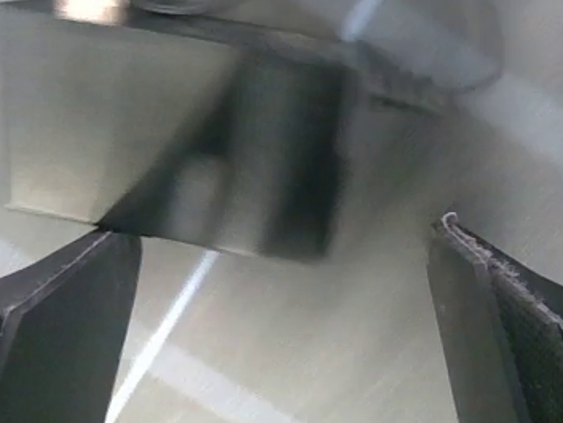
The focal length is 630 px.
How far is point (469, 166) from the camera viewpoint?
146 millimetres

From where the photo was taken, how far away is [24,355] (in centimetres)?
9.2

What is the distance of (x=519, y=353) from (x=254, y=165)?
5.7 cm

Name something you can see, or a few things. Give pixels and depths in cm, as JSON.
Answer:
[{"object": "small black block", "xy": [171, 136], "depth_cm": 12.0}]

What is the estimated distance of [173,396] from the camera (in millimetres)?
183

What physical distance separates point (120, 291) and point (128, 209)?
0.022m

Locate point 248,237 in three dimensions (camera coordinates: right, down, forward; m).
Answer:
(-0.007, 0.005, 0.127)

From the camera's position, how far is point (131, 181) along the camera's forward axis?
12.5 centimetres

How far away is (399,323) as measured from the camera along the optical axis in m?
0.163

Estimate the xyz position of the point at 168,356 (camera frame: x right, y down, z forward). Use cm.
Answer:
(-3.2, 4.0, 17.8)

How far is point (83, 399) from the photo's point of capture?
0.387 ft

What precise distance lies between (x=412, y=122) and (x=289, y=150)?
0.040 metres

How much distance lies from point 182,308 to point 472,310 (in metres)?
0.082

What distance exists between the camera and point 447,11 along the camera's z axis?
0.135m

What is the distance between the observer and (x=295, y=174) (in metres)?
0.121

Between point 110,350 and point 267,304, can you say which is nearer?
point 110,350

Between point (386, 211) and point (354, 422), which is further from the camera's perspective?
point (354, 422)
